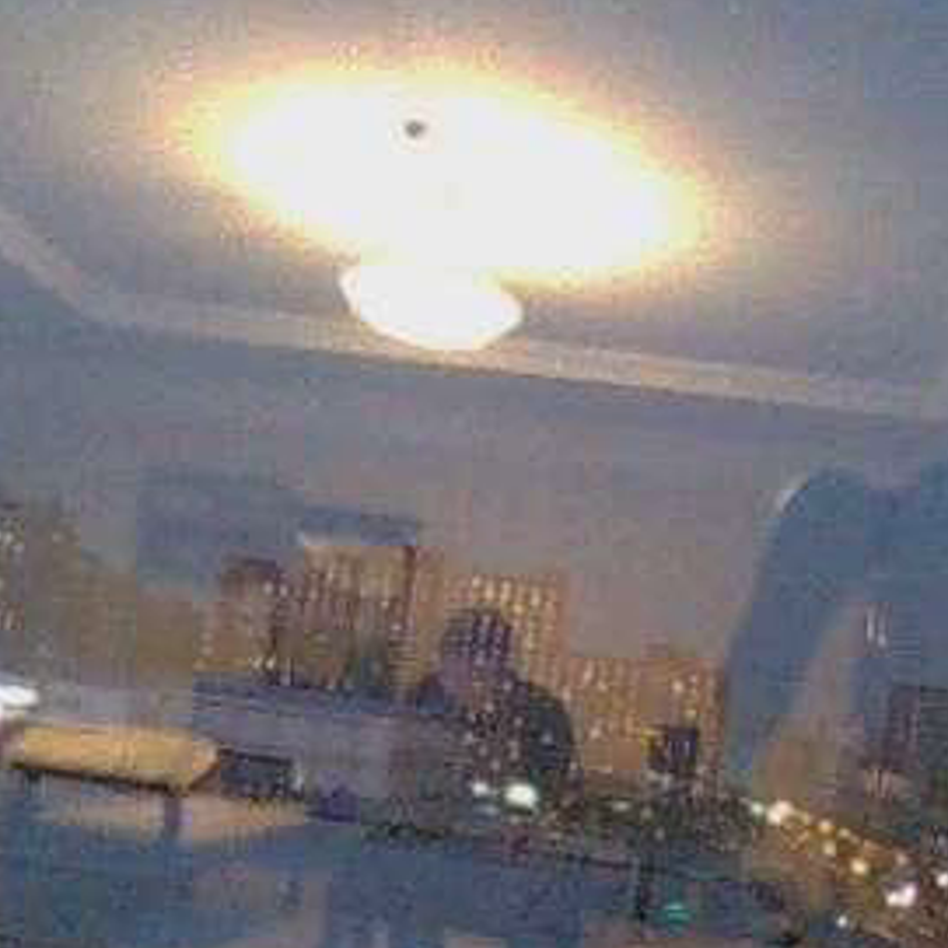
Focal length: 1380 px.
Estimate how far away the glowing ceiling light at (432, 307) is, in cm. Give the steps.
Physical span ≈ 7.4 cm
Endpoints: (341, 289), (516, 324)
Span in pixels = √((516 − 341)² + (324 − 289)²) = 178 px
Distance = focal length × physical span ÷ span in pixels = 1380 × 7.4 ÷ 178 = 57.4 cm
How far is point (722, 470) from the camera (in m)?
0.56
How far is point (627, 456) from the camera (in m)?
0.56
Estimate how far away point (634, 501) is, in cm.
55.8
